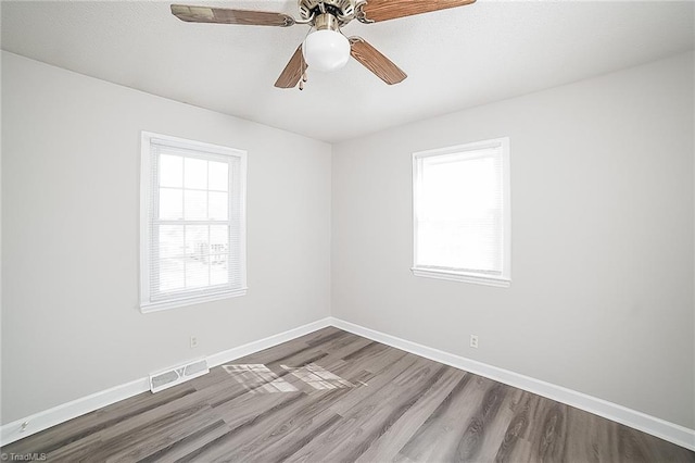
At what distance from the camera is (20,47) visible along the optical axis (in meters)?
1.93

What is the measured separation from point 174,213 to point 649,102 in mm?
3927

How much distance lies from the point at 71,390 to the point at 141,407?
506 mm

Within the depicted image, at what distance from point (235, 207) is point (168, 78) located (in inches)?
52.0

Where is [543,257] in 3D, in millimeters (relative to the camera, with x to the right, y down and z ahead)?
(1680, 219, 2518)

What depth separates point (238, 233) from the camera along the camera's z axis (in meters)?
3.26

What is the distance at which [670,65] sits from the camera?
201 cm

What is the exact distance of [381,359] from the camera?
3.20 metres

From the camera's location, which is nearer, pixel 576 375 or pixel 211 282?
pixel 576 375

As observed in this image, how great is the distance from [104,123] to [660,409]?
184 inches

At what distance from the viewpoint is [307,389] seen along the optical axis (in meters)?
2.62

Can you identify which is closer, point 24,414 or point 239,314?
point 24,414

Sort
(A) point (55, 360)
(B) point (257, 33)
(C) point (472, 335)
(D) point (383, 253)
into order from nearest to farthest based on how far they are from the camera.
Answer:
(B) point (257, 33) < (A) point (55, 360) < (C) point (472, 335) < (D) point (383, 253)

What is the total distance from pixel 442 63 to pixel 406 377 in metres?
2.71

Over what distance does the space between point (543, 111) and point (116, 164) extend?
11.9ft

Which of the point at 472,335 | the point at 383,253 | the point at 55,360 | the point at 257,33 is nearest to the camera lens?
the point at 257,33

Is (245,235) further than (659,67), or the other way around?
(245,235)

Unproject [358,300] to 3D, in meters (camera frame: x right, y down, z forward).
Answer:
(0.15, 0.92, 3.92)

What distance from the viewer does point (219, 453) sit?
189cm

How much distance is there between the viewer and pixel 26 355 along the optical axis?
2062 millimetres

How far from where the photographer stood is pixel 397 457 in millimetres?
1874

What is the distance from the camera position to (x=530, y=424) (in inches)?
85.0

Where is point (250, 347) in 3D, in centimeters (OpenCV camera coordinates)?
(-109, 130, 331)
